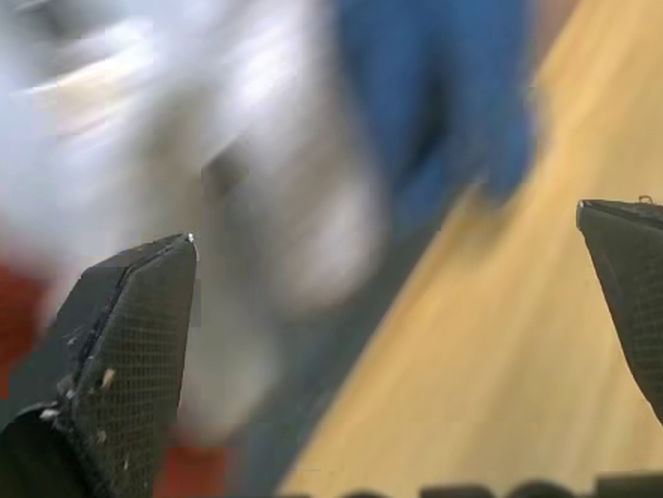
how far away is pixel (656, 351) from the camera in this shot
A) 3.3 inches
B) 1.0 inches
C) 0.6 inches
D) 1.9 inches
-> A)
How far away from the viewer does pixel (407, 320) sit?
A) 6.3 inches
B) 24.7 inches
C) 12.5 inches
-> C)
Work out whether pixel (459, 389) or pixel (164, 261) is the more distant one.
A) pixel (164, 261)
B) pixel (459, 389)
-> B)
distance camera pixel (347, 378)
A) 12.0 inches
B) 6.8 inches
-> A)
Could you estimate how far pixel (510, 329) is from the camera?
A) 12.0 inches
B) 24.7 inches
-> A)
Report the point-to-point distance between pixel (510, 329) and pixel (407, 320).
A) 1.3 inches
B) 2.1 inches
-> B)
the depth at pixel (411, 324)?
A) 46.3 inches
B) 12.4 inches
C) 89.5 inches
D) 24.0 inches
-> B)
